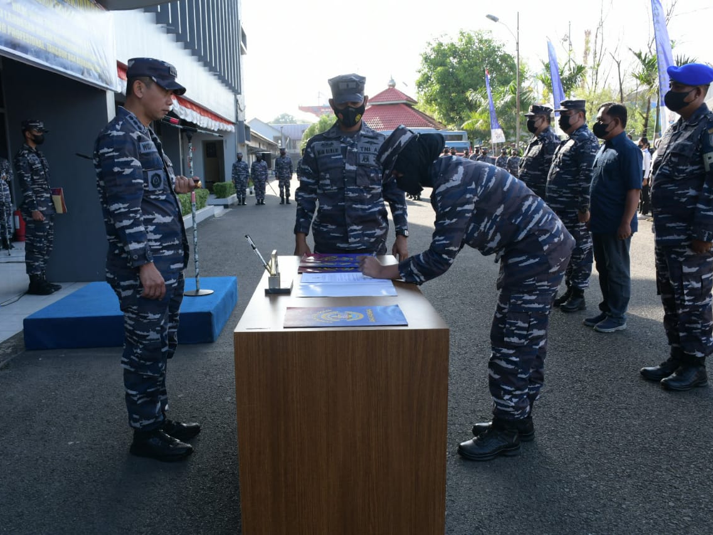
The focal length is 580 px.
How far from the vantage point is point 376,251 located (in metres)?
3.93

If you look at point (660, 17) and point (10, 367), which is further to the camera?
point (660, 17)

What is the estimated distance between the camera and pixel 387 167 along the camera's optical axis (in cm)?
258

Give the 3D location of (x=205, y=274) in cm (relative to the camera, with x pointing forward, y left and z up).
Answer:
(796, 206, -9)

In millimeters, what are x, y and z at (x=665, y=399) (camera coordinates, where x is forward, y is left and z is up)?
(3622, -1952, -835)

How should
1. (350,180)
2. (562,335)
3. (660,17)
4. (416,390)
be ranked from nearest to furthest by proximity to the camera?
1. (416,390)
2. (350,180)
3. (562,335)
4. (660,17)

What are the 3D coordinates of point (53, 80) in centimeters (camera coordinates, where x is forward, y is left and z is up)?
(682, 353, 218)

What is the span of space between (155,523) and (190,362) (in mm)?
1958

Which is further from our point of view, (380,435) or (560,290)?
(560,290)

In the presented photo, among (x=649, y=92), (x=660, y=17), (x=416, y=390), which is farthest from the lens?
(x=649, y=92)

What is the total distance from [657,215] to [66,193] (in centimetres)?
641

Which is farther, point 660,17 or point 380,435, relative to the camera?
point 660,17

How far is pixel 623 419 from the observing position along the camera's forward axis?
336cm

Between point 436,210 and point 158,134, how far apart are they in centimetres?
1562

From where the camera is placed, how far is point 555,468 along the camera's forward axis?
2.84m

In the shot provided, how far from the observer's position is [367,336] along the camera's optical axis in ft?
6.40

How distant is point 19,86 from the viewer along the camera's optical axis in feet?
22.2

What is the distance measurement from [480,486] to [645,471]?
0.83 meters

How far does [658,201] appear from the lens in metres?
3.86

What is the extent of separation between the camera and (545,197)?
18.5 feet

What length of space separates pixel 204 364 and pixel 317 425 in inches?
98.9

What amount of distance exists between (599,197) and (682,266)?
1304mm

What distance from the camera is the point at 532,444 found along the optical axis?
3086 millimetres
